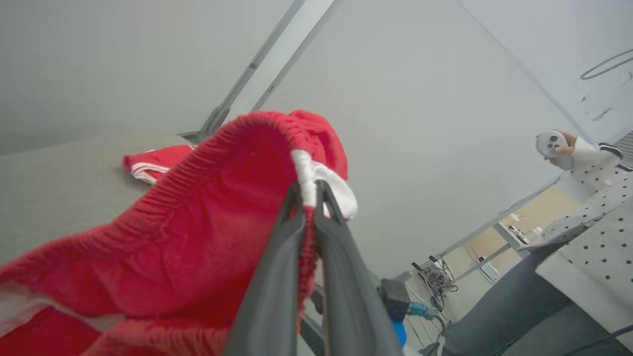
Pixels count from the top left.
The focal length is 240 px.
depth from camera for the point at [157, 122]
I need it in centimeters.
Approx. 83.4 cm.
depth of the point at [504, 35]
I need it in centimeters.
Approx. 73.0 cm.
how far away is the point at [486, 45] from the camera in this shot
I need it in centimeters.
Approx. 74.9 cm.
